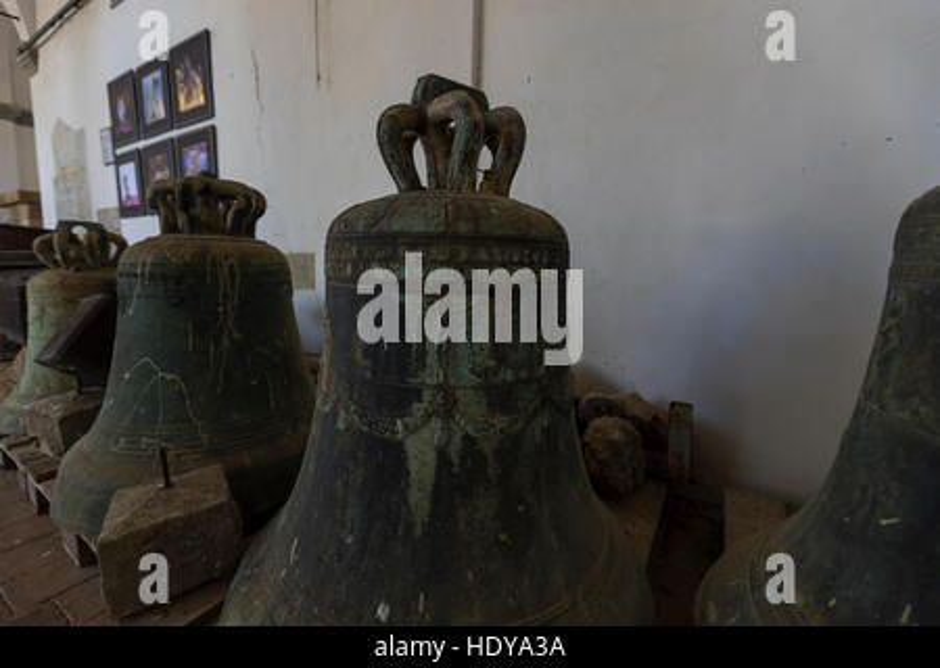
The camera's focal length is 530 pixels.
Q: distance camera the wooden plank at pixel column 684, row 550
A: 1.50 m
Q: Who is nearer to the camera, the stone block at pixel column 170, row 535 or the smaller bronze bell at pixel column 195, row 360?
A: the stone block
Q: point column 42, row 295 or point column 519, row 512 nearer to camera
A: point column 519, row 512
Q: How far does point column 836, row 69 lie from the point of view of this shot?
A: 1.44 m
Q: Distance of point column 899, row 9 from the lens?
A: 1.35 m
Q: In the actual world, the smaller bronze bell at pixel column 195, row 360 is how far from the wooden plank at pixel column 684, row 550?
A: 1.49 m
